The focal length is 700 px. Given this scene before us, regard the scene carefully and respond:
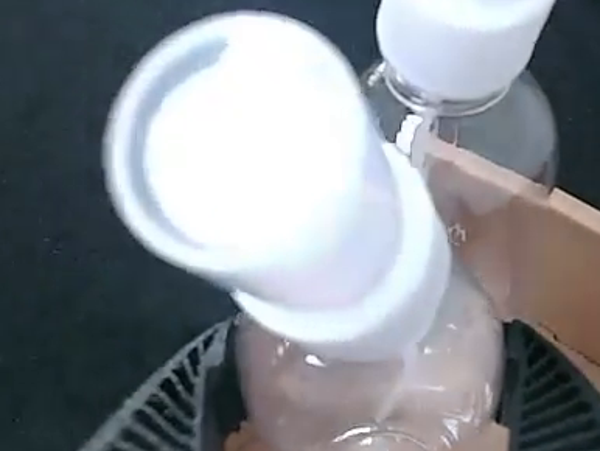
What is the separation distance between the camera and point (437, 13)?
0.090m

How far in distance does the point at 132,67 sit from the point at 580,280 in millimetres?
191

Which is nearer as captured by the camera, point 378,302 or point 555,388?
point 378,302

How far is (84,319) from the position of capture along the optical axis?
22.3 cm

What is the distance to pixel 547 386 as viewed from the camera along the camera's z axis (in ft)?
0.362

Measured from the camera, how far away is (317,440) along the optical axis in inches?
4.43

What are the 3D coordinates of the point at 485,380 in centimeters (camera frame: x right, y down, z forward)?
(3.1, 2.6, 11.4)

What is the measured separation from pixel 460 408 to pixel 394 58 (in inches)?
2.21

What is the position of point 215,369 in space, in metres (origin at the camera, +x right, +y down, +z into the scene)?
(-0.013, 0.023, 0.113)

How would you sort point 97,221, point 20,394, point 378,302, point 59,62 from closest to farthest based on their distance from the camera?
1. point 378,302
2. point 20,394
3. point 97,221
4. point 59,62

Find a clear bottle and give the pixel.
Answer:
(376, 431)

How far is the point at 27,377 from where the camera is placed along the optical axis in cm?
21.5

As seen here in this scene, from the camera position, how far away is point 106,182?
253mm

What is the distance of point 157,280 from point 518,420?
14.7cm

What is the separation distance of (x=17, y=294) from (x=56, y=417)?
46 mm

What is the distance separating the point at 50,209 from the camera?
0.249 metres

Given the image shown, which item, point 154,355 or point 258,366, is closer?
point 258,366

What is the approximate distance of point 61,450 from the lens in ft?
0.655
